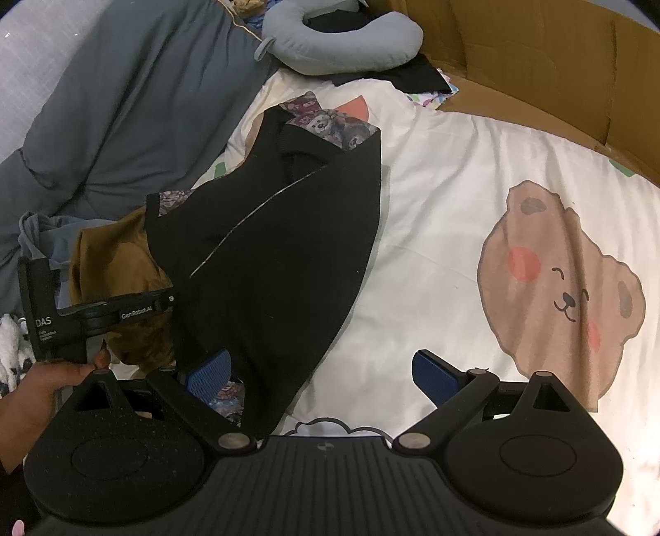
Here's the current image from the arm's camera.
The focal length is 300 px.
The depth of the spot at x=538, y=330 is 8.8 inches.
Relative to the camera, the cream sheet at x=433, y=172 sits at a depth of 13.6 inches.
Of the spot at x=484, y=433 and the spot at x=328, y=144, the more distant from the viewpoint is the spot at x=328, y=144.
The distance between the lens and the spot at x=518, y=163 is 11.9 inches.
Along the camera's viewing axis, the spot at x=161, y=215 is 17.2 inches out.
The scene depth at the spot at x=538, y=151 is 11.7 inches.
Looking through the camera, the spot at x=236, y=187 is about 15.3 inches away.
In the real scene, the spot at x=236, y=187 and the cream sheet at x=433, y=172 are separated by 10.0 inches, point to point.
